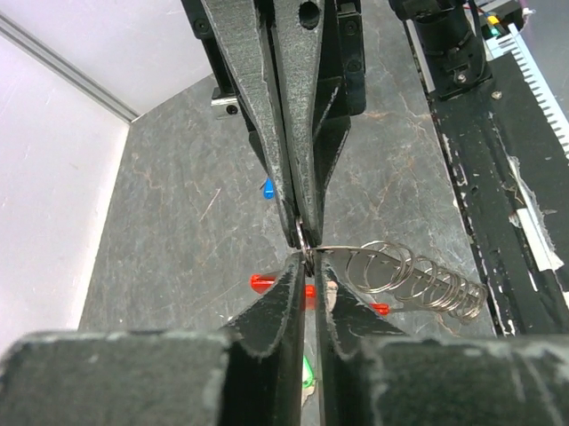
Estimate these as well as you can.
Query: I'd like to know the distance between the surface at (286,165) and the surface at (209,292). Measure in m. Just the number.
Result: 0.481
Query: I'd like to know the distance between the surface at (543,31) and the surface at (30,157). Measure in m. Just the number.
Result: 0.909
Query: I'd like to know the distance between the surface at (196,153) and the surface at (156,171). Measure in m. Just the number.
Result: 0.115
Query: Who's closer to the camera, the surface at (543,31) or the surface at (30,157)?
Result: surface at (543,31)
